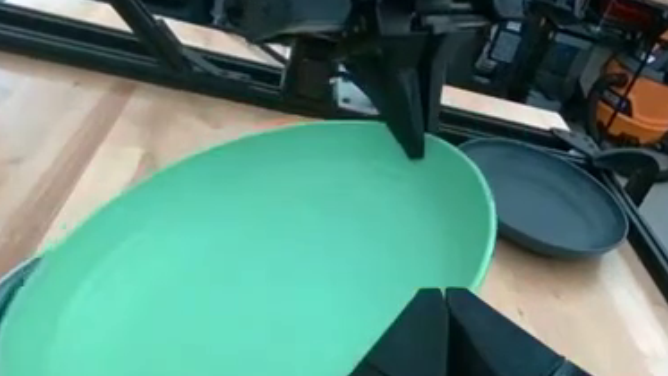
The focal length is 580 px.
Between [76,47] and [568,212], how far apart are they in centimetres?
53.1

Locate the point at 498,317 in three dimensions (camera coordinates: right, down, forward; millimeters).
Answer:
(26, 20, 88)

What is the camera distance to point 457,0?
0.33 m

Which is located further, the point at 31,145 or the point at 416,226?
the point at 31,145

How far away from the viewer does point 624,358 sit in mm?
441

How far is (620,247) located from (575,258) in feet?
0.24

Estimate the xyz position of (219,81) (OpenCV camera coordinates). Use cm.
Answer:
(-11.7, -11.0, 61.9)

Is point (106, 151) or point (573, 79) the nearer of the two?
point (106, 151)

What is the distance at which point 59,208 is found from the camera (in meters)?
0.44

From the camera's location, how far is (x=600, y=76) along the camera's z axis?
9.313ft

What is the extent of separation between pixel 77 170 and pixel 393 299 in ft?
1.03

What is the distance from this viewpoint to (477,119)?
70.7 centimetres

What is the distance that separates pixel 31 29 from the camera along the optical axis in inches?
24.67

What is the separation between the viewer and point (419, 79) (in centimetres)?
34.0

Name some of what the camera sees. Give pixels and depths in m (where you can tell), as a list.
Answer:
- grey plate (543,199): 0.603 m
- green plate (256,289)

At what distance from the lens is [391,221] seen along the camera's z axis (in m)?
0.32

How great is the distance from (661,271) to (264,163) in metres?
0.42

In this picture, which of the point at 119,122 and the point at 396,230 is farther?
the point at 119,122
